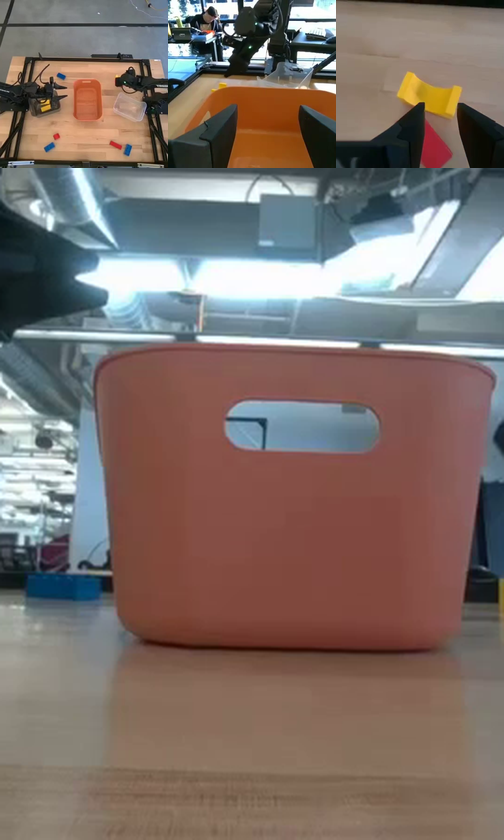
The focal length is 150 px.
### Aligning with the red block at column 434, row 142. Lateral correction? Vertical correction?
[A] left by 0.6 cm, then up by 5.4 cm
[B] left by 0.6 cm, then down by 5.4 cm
[B] left by 0.6 cm, then down by 5.4 cm

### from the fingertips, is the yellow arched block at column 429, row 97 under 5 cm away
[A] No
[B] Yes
[A] No

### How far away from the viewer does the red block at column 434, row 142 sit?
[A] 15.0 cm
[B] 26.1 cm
[A] 15.0 cm

